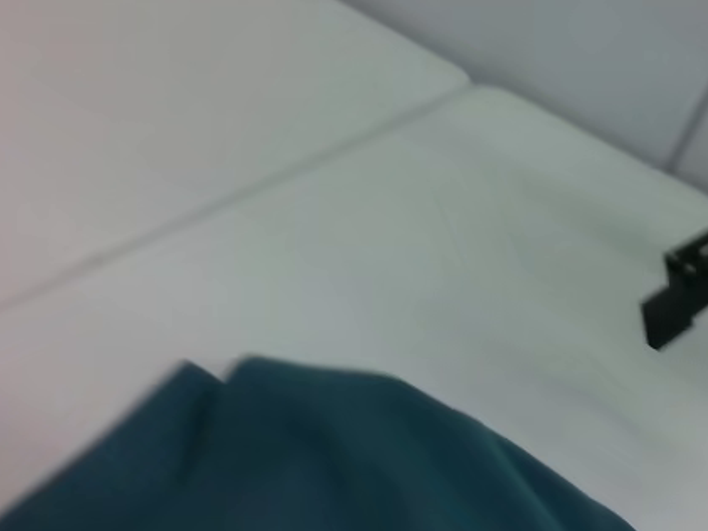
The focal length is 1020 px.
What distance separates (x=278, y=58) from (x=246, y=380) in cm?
38.6

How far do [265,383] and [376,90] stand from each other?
1.260 feet

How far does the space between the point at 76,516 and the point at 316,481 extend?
98 millimetres

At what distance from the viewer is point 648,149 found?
2.775 ft

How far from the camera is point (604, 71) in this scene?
84.0cm

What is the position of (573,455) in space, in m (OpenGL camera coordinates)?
(0.110, -0.095, -0.510)

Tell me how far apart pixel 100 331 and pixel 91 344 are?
11 mm

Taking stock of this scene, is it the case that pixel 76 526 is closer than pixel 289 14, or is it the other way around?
pixel 76 526

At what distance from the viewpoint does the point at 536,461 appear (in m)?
0.476

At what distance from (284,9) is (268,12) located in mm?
21

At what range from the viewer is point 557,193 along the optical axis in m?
0.746

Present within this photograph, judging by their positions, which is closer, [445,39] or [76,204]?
[76,204]

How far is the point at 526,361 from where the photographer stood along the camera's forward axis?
1.847 feet

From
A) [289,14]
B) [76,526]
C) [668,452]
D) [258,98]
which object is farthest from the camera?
[289,14]

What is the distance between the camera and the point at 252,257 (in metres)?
0.569

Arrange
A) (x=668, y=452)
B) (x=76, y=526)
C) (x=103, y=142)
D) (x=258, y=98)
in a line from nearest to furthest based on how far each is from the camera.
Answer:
1. (x=76, y=526)
2. (x=668, y=452)
3. (x=103, y=142)
4. (x=258, y=98)

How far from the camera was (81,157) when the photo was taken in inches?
23.66

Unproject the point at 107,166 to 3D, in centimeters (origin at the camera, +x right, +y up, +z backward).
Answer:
(-14.2, 5.7, -60.2)

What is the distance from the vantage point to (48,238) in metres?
0.533

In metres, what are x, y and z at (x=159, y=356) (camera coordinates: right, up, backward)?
(-0.090, -0.042, -0.484)

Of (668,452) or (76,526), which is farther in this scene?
(668,452)

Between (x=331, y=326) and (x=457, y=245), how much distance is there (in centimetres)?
13.7

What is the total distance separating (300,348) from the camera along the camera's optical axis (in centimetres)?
51.7
